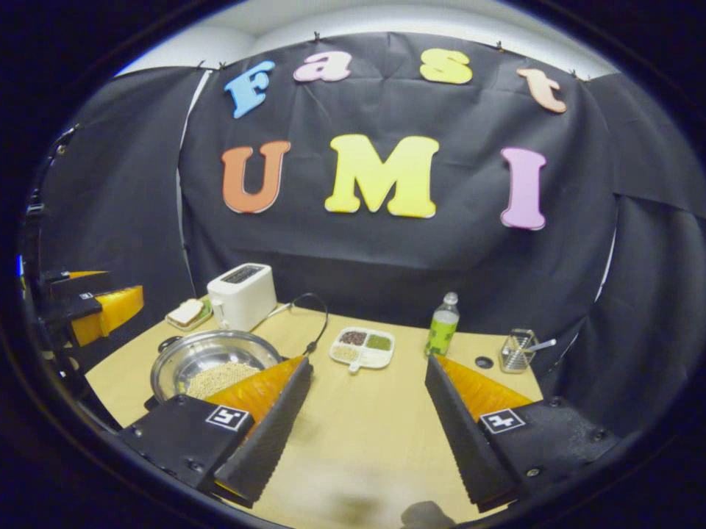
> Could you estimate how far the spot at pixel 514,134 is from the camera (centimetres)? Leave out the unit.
52.4
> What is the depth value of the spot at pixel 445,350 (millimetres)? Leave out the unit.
508
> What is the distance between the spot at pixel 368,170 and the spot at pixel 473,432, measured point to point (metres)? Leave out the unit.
0.759
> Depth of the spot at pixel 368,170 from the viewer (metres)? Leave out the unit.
0.693
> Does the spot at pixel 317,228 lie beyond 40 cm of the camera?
Yes.
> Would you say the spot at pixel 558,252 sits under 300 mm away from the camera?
No.
